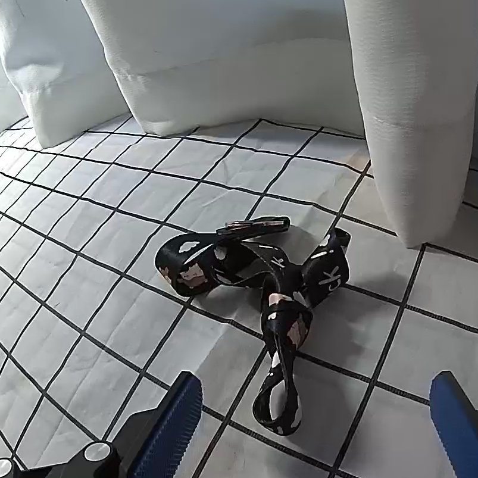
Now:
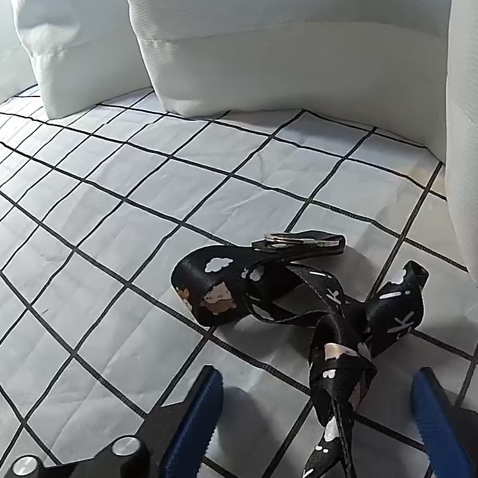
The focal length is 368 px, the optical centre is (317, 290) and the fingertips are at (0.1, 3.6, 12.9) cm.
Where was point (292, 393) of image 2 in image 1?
[251, 340]
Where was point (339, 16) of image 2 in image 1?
[279, 38]
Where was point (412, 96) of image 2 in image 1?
[345, 97]
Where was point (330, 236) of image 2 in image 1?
[277, 218]
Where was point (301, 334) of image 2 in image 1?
[256, 294]
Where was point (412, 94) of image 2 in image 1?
[345, 96]
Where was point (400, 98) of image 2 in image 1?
[336, 100]
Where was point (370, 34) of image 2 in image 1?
[305, 50]
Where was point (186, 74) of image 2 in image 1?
[158, 99]
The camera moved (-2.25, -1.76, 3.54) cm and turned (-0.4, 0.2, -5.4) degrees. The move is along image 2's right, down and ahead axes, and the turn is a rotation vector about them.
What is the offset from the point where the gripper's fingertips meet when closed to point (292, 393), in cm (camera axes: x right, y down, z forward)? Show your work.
Match in image 1: (251, 340)
Lens distortion: small
Without the rotation = (251, 340) rotated by (0.4, -0.2, 5.4) degrees = (245, 331)
Disparity in y = 331 − 393 = -62 px
Pixels from centre = 331 − 290 = 41 px
Depth = (focal length × move down − pixels from centre × move ahead) / disparity = (368 × (-1.76) − 41 × 3.54) / (-62) = (-647.68 − 145.14) / (-62) = -792.82 / (-62) = 12.8 cm
Right of the camera = (x − centre x) × depth / focal length = (292 − 317) × 12.8 / 368 = -0.9 cm
Down from the camera = (y − centre y) × depth / focal length = (393 − 290) × 12.8 / 368 = 3.6 cm
Offset = (right, down, depth) − fingertips = (-0.9, 3.6, 12.8) − (0.1, 3.6, 12.9) = (-1.0, 0.0, -0.1) cm
Between the fingers? yes
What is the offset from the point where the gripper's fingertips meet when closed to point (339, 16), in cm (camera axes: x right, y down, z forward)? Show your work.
Match in image 1: (279, 38)
Lens distortion: too large to triangulate
Depth by eye ≈ 15.6 cm
Right of the camera ≈ 1.1 cm
Down from the camera ≈ -14.6 cm
Offset = (right, down, depth) − fingertips = (1.1, -14.6, 15.6) − (0.1, 3.6, 12.9) = (1.0, -18.2, 2.7) cm
Between the fingers? no
